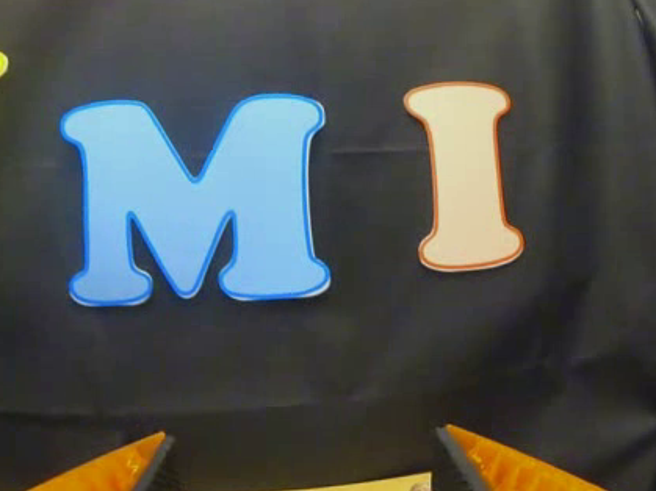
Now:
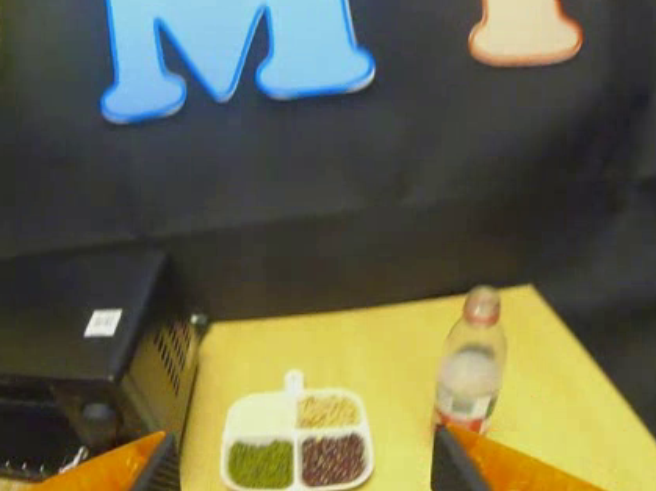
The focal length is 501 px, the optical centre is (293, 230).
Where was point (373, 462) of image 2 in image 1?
out of view
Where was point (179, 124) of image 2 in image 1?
[144, 313]
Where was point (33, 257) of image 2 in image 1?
out of view
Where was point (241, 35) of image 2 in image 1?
[208, 237]
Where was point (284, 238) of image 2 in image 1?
[235, 424]
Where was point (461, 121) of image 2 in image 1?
[408, 320]
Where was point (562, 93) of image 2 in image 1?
[505, 291]
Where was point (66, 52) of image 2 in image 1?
[42, 226]
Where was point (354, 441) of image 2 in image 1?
out of view
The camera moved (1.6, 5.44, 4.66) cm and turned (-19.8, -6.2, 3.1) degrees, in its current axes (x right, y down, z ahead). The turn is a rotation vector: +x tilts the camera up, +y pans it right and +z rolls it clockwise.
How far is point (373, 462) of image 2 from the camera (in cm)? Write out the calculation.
In image 1: out of view, so can't triangulate
Estimated depth ≈ 43.9 cm
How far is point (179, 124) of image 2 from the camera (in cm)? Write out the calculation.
In image 1: (144, 313)
Lens distortion: too large to triangulate
Estimated depth ≈ 54.9 cm
